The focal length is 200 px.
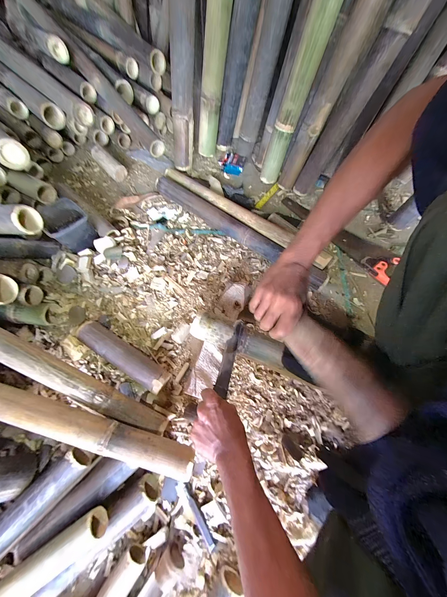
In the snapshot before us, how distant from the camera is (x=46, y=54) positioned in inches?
26.46

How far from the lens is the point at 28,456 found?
0.447 metres

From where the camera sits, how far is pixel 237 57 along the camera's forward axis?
61.6 centimetres

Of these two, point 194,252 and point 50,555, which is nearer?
point 50,555

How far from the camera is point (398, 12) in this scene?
16.44 inches

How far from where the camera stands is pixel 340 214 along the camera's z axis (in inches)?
12.35

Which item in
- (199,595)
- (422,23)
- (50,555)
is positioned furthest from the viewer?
(422,23)

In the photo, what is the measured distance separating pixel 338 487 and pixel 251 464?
150mm

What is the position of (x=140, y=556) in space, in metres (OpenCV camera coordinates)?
(-0.172, 0.533, 0.411)

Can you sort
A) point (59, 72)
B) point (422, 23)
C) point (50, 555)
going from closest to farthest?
point (50, 555), point (422, 23), point (59, 72)

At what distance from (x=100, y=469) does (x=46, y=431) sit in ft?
0.456

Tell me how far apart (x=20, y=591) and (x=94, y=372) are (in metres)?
0.358

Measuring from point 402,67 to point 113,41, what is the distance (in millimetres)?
920

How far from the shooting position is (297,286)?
0.340 m

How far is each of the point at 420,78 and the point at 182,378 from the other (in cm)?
122.3

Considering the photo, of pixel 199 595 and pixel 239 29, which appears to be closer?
pixel 199 595

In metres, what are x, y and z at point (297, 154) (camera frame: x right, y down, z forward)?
(0.245, -0.480, 0.662)

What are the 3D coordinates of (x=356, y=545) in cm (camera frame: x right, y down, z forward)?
(16.6, 30.9, 24.9)

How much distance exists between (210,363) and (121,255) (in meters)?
0.434

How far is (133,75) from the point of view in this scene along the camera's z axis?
73.1cm

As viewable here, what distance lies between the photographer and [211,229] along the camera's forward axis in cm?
69.9

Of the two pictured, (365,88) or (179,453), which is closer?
(179,453)

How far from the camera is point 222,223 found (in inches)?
25.61
